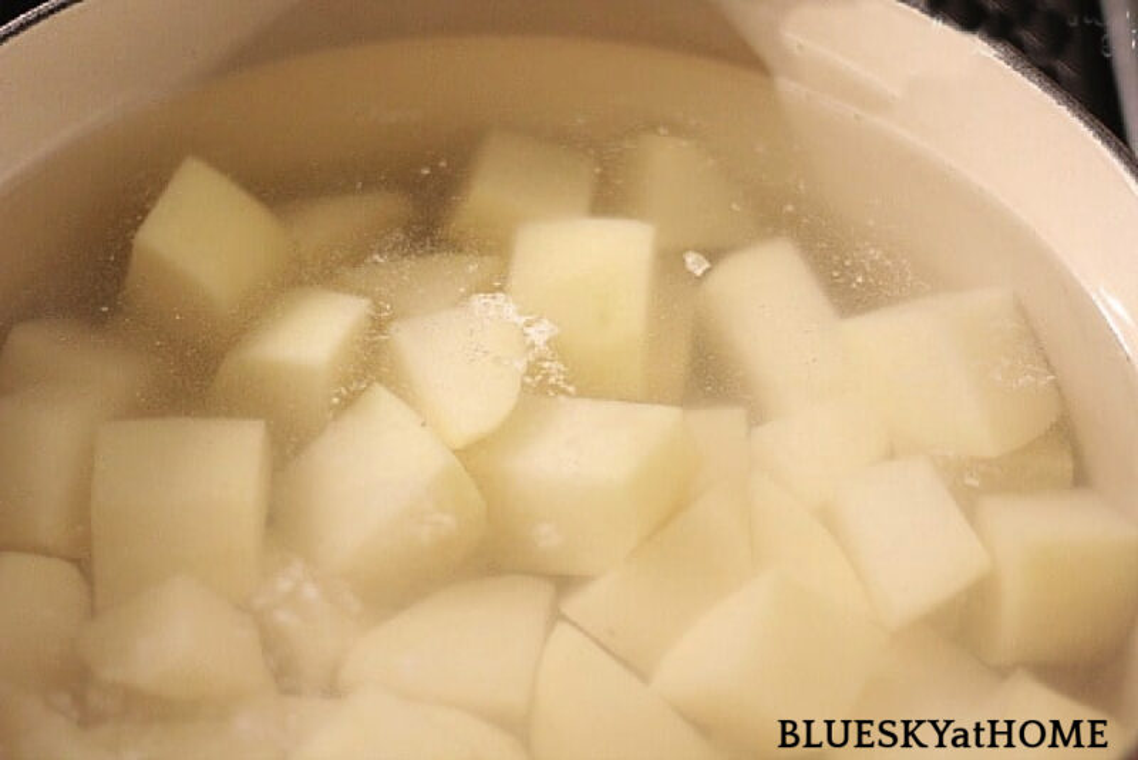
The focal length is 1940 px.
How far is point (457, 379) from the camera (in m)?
0.361
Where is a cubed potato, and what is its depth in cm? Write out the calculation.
Position in the image: (581, 481)
Edge pixels: (490, 513), (692, 444)
Apparent size = sqrt((692 - 490)^2 + (513 - 444)^2) = 213 px
Actual size ≈ 3.8 cm
Depth = focal length * actual size / apparent size = 1940 * 3.8 / 213 = 34.6 cm
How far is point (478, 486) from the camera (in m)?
0.349
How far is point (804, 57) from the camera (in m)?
0.388
